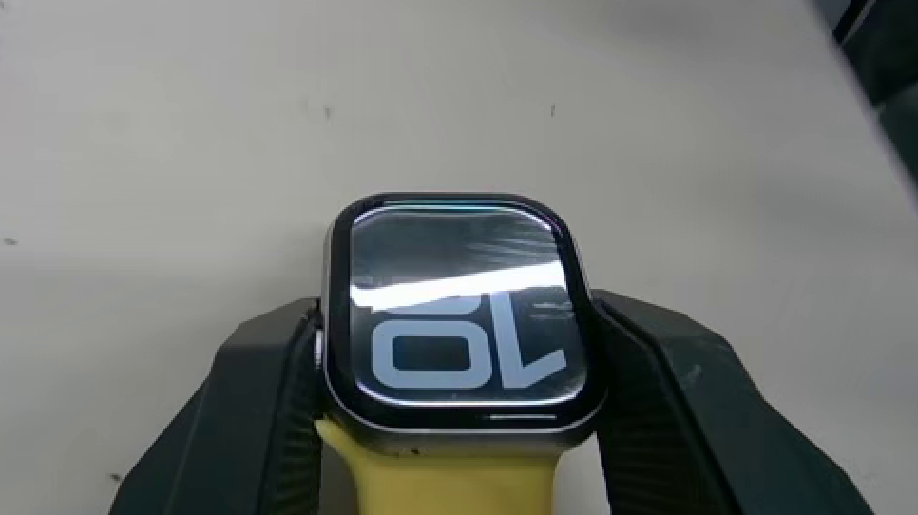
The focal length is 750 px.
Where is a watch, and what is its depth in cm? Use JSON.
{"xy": [464, 369], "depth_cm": 8.9}
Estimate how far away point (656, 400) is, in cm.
7.5
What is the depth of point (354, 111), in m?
0.16
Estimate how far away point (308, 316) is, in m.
0.10
